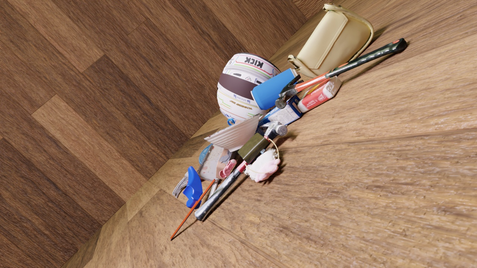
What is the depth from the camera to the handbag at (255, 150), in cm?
77.1
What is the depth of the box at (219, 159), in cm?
109.1
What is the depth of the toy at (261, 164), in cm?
78.4
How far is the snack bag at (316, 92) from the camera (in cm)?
93.3
